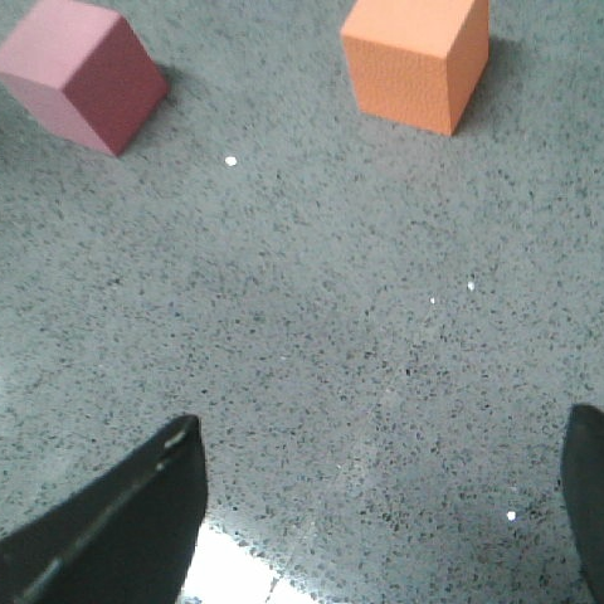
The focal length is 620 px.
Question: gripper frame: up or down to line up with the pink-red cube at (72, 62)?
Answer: up

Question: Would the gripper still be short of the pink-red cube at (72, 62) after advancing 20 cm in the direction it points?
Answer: yes

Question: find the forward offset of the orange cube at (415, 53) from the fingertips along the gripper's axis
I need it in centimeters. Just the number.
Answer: 23.6

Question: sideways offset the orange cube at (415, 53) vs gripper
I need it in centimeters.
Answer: right 1.2

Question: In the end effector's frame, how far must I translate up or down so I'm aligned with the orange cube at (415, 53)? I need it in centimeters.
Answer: up 7.1

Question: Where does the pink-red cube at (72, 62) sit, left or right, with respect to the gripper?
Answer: left

